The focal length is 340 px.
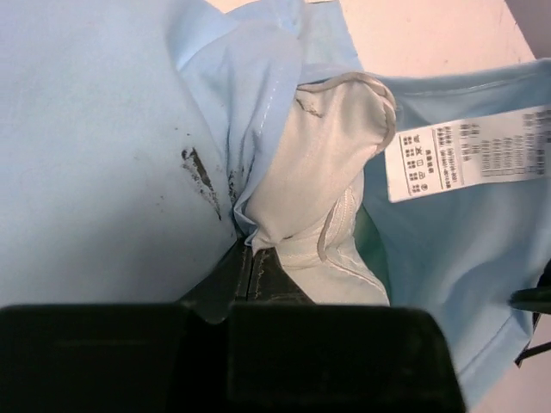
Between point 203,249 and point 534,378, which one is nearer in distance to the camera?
point 203,249

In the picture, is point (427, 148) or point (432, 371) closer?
point (432, 371)

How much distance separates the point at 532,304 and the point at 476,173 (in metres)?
0.06

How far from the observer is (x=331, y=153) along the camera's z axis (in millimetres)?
129

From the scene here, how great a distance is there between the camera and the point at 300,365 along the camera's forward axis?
0.101 feet

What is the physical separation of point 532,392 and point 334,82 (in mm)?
510

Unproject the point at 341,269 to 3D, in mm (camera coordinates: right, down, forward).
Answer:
(36, 30, 168)

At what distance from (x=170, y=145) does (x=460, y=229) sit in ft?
0.47

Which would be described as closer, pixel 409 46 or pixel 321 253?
pixel 321 253

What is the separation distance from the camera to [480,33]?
0.39m

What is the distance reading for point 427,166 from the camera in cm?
15.3

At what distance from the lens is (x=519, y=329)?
0.15m

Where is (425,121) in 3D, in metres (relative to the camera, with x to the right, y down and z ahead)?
(0.068, -0.038, 0.146)

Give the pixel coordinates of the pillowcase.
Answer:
[103,155]

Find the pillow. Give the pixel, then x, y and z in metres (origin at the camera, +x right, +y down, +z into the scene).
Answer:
(318,163), at (0.019, -0.017, 0.128)

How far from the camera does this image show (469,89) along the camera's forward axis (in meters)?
0.14

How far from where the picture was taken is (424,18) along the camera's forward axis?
0.35m

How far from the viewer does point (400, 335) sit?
32mm
